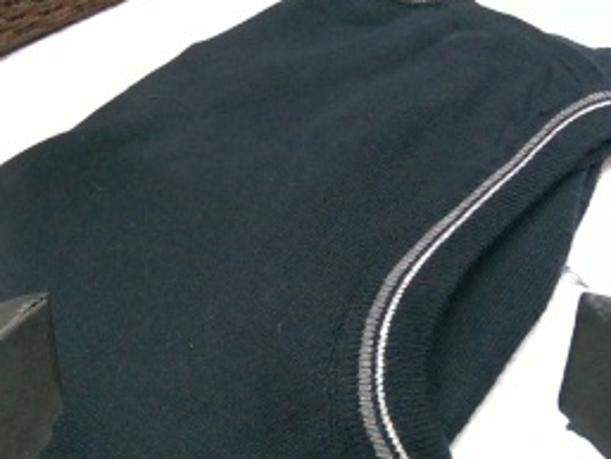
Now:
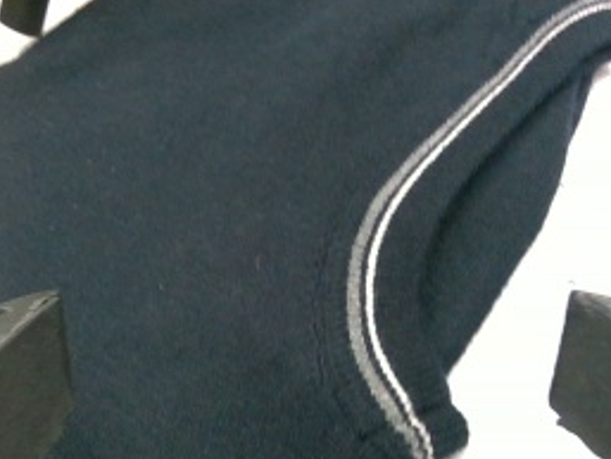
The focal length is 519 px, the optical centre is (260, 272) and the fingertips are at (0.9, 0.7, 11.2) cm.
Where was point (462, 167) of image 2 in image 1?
[472, 248]
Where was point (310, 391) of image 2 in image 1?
[320, 450]
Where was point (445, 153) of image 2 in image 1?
[457, 233]
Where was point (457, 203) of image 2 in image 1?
[466, 281]
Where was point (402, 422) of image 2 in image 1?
out of view
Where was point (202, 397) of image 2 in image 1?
[222, 449]
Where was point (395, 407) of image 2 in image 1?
out of view
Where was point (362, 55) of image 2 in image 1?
[385, 138]
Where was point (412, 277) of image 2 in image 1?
[421, 348]
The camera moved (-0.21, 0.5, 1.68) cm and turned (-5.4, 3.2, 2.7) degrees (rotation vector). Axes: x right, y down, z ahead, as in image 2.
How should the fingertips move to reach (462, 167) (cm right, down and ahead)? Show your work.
Same point in image 1: (472, 248)
Lens distortion: small
Without the rotation = (472, 248) rotated by (5.4, -3.2, -2.7) degrees = (438, 190)
Parallax in x = 438 − 462 = -24 px
Pixels from centre = 438 − 260 = 178 px
Depth = (focal length × move right − pixels from centre × move ahead) / parallax = (519 × (-0.21) − 178 × 1.68) / (-24) = (-108.99 − 299.04) / (-24) = -408.03 / (-24) = 17.0 cm
Right of the camera = (x − centre x) × depth / focal length = (462 − 260) × 17.0 / 519 = 6.6 cm
Down from the camera = (y − centre y) × depth / focal length = (167 − 272) × 17.0 / 519 = -3.4 cm
From the fingertips = (right, down, depth) − fingertips = (6.6, -3.4, 17.0) − (0.9, 0.7, 11.2) = (5.7, -4.1, 5.8) cm
Between the fingers? no
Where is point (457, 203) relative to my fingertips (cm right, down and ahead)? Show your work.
Same point in image 1: (466, 281)
Lens distortion: small
Without the rotation = (466, 281) rotated by (5.4, -3.2, -2.7) degrees = (433, 223)
Parallax in x = 433 − 457 = -24 px
Pixels from centre = 433 − 260 = 173 px
Depth = (focal length × move right − pixels from centre × move ahead) / parallax = (519 × (-0.21) − 173 × 1.68) / (-24) = (-108.99 − 290.64) / (-24) = -399.63 / (-24) = 16.7 cm
Right of the camera = (x − centre x) × depth / focal length = (457 − 260) × 16.7 / 519 = 6.3 cm
Down from the camera = (y − centre y) × depth / focal length = (203 − 272) × 16.7 / 519 = -2.2 cm
From the fingertips = (right, down, depth) − fingertips = (6.3, -2.2, 16.7) − (0.9, 0.7, 11.2) = (5.4, -2.9, 5.5) cm
Between the fingers? no
